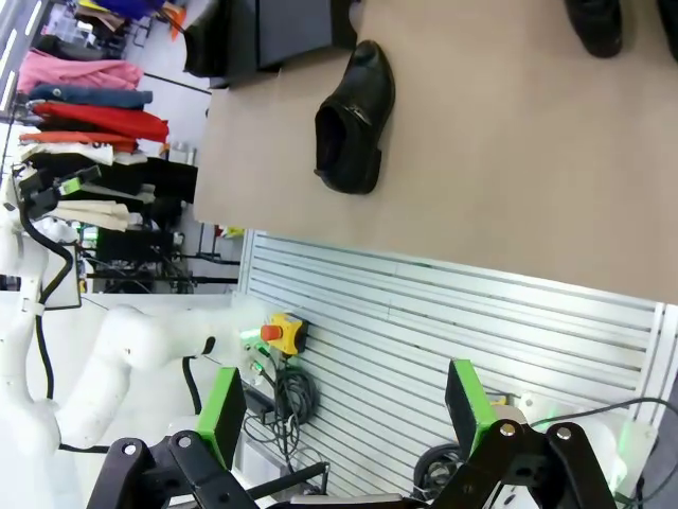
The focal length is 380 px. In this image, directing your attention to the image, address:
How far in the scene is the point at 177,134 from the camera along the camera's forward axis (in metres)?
3.229

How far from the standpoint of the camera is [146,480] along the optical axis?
0.285ft

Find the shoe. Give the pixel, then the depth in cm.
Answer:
(352, 119), 53.9 cm

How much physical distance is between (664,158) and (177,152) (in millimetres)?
3444

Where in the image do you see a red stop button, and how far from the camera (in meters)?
[272,334], 0.840 meters

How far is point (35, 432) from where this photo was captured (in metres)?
0.565

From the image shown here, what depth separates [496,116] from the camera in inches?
18.59

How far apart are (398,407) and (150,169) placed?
1769mm

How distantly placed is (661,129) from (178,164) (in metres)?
2.146

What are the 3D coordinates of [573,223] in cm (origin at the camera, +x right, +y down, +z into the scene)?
(28.0, -4.6, 40.5)

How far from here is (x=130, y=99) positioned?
161.1 centimetres

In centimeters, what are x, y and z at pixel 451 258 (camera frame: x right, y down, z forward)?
(15.3, -0.4, 51.6)

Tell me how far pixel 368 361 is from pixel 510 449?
684mm

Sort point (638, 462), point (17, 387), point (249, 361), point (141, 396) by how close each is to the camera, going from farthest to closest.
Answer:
point (141, 396), point (249, 361), point (17, 387), point (638, 462)

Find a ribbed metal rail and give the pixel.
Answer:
(445, 351)

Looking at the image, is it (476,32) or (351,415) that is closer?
(476,32)

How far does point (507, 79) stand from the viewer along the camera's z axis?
45.8 cm

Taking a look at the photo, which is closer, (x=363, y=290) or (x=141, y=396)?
(x=363, y=290)

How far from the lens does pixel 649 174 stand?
0.337m

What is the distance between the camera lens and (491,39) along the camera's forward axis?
1.545 ft
